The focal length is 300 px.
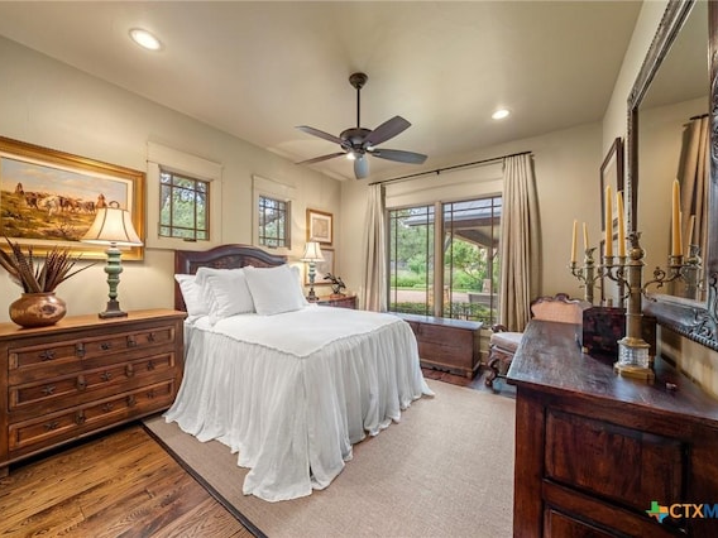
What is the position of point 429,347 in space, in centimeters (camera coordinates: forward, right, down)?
(372, 87, 99)

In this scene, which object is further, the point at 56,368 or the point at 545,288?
the point at 545,288

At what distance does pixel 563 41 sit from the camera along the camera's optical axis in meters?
2.14

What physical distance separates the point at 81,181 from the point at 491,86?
142 inches

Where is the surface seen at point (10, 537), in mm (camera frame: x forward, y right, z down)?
(1334, -1637, 1260)

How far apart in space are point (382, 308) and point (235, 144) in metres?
3.13

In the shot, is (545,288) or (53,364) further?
(545,288)

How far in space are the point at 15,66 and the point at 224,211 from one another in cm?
185

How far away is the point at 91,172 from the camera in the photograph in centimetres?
243

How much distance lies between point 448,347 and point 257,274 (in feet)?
7.77

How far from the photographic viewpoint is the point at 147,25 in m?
1.94

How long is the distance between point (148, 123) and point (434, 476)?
3.83 metres

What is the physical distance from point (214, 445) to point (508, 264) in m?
3.56

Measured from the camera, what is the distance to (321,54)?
224 centimetres

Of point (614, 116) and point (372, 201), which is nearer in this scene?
point (614, 116)

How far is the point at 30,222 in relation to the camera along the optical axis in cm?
212

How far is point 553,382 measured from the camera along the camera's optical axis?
3.25 ft

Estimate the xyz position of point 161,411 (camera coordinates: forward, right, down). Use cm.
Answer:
(244, -167, 120)

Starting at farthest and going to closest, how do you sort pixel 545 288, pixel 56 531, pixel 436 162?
pixel 436 162
pixel 545 288
pixel 56 531

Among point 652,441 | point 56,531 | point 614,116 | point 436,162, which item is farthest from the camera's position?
point 436,162

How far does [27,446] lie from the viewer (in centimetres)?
174

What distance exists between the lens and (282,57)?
226 centimetres

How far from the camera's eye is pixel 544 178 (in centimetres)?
366
